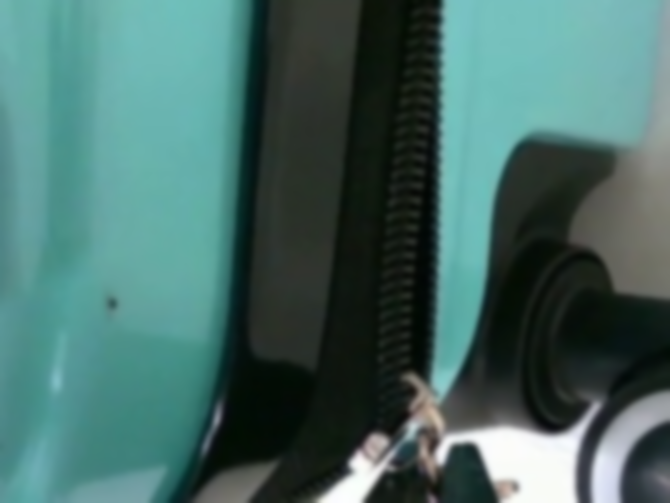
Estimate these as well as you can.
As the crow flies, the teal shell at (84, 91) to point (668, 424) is 4.7 inches.
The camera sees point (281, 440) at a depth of 5.2 inches.
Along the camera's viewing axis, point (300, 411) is 5.2 inches out.
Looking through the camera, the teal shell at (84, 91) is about 4.1 inches away.
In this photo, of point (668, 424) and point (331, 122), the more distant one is point (668, 424).
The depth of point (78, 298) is 4.2 inches.
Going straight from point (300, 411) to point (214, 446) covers 0.6 inches.
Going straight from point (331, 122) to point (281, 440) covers 1.9 inches.
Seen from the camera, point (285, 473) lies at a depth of 5.2 inches.
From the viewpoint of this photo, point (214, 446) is 4.9 inches away.
